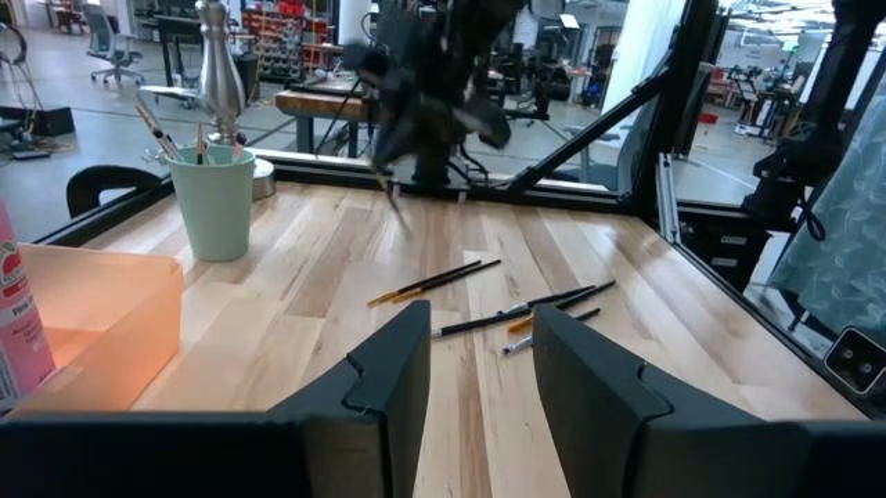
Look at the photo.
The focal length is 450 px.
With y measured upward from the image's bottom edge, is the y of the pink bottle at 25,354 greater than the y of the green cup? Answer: No.
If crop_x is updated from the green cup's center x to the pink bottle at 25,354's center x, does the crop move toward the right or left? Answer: Left.
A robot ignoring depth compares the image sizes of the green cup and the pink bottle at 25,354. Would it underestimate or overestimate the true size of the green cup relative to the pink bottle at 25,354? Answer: Underestimate.
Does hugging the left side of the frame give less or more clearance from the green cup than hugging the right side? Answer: Less.
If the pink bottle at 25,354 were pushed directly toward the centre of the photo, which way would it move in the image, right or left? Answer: Right.
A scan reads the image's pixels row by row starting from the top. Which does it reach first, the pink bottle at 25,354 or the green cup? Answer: The green cup.
